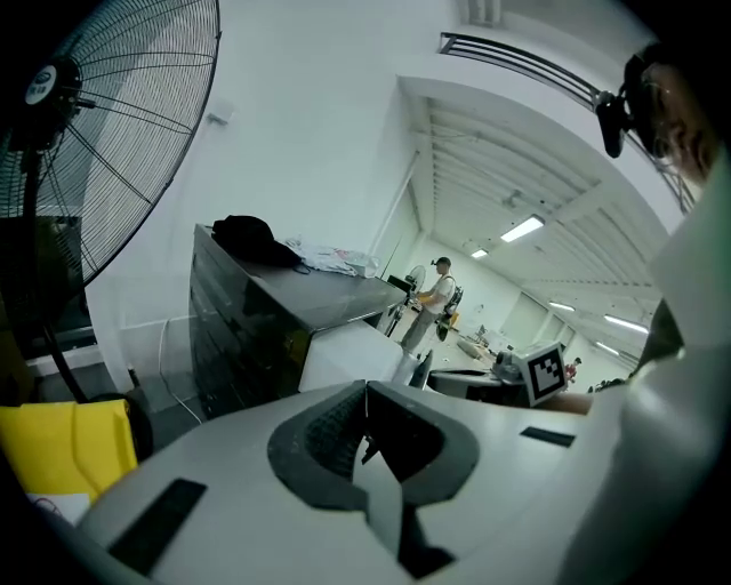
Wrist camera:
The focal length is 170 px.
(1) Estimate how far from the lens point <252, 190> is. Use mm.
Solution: roughly 670 millimeters
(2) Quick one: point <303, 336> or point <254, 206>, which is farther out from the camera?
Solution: point <254, 206>
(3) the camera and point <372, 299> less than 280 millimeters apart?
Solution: nope
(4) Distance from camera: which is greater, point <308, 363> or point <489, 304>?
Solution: point <489, 304>
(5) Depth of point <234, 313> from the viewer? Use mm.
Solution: roughly 247 millimeters
